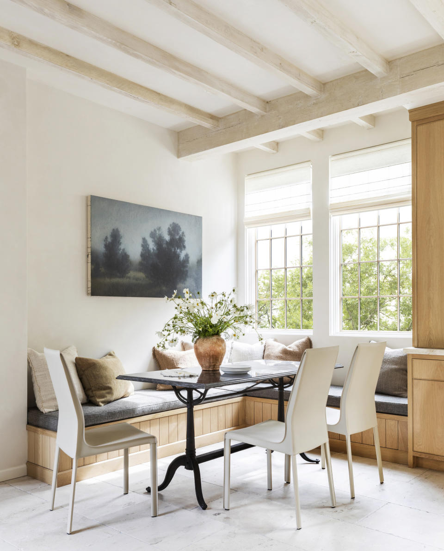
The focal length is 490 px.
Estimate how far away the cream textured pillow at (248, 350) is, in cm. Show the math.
Edges: (230, 351), (263, 352)
Actual span ≈ 35.9 cm
Span in the image = √((263 - 230)² + (352 - 351)²) = 33 px
Depth = focal length · actual span / span in the image = 490 · 35.9 / 33 = 533.1 cm
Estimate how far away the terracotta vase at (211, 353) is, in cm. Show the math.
Edges: (210, 336), (210, 371)
Actual span ≈ 24.6 cm
Span in the image = 371 - 336 = 35 px
Depth = focal length · actual span / span in the image = 490 · 24.6 / 35 = 344.4 cm
